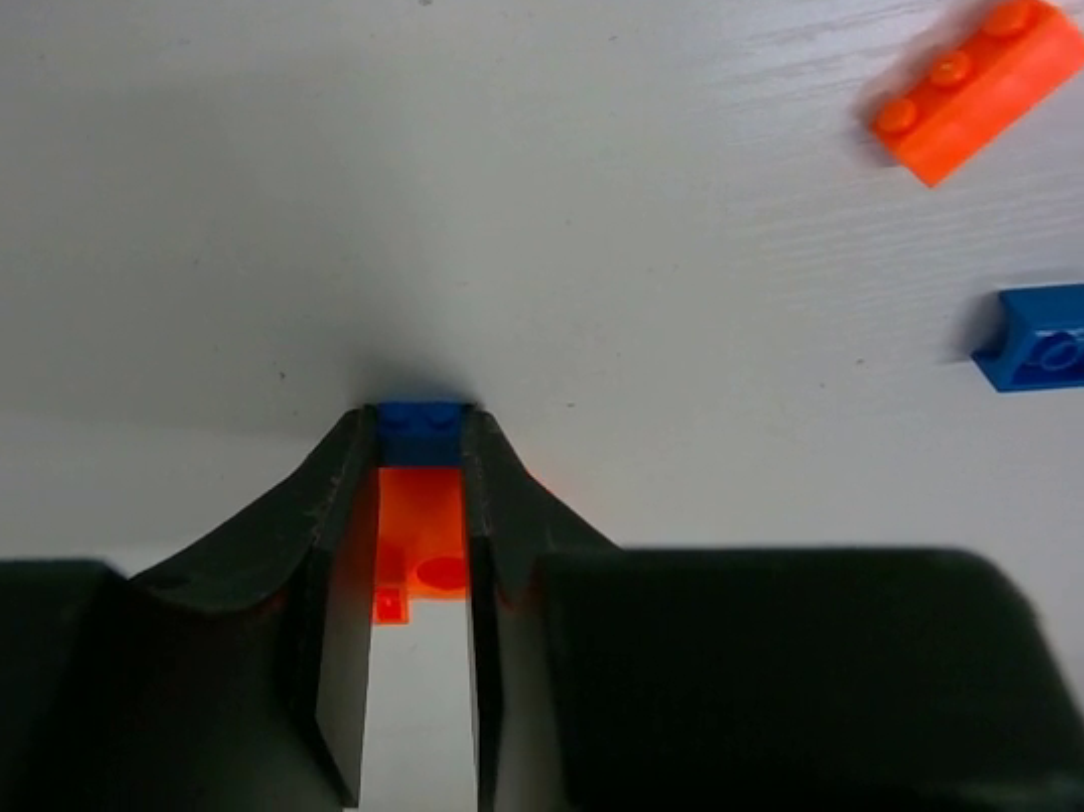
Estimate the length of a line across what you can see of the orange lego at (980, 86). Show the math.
Real span ≈ 1.3 cm
Edge pixels: (949, 51), (1012, 122)
Span in pixels = √((1012 − 949)² + (122 − 51)²) = 95 px
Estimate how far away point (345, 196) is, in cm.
11.7
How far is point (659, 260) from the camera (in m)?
0.126
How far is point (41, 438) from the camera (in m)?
0.151
